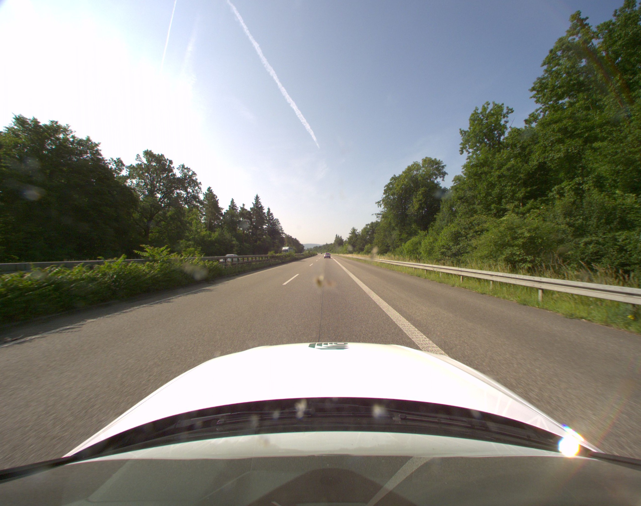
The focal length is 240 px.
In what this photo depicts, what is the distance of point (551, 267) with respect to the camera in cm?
1372

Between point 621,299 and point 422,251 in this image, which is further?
point 422,251

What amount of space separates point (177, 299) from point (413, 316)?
7.55 metres

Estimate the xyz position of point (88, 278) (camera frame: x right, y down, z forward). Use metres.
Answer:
(-7.01, 0.77, 7.11)

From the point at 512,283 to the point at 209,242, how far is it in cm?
7286

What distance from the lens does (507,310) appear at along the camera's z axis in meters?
5.92

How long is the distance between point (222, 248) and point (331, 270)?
58.3 meters

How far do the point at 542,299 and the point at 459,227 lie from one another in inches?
1197

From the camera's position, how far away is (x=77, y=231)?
114 ft

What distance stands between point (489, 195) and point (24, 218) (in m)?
59.2

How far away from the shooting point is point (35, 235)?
31.2 m

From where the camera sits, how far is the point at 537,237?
44.5ft

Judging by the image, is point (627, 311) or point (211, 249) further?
point (211, 249)

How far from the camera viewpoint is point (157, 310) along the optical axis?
6626 mm

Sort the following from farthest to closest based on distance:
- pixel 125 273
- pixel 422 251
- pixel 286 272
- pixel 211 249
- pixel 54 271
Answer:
1. pixel 211 249
2. pixel 422 251
3. pixel 286 272
4. pixel 125 273
5. pixel 54 271

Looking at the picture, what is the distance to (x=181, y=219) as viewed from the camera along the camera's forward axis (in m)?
48.3

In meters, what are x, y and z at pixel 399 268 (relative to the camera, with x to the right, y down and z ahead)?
(5.83, 1.35, 18.89)

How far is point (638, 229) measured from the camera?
47.1 ft

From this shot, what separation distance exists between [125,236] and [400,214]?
187ft

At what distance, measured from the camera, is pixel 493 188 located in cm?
2896

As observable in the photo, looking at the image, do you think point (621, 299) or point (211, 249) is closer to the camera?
point (621, 299)

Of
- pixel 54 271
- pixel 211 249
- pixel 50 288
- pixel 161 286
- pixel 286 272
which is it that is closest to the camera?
pixel 50 288

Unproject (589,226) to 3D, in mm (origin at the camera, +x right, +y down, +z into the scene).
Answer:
(17638, -1638, 16015)
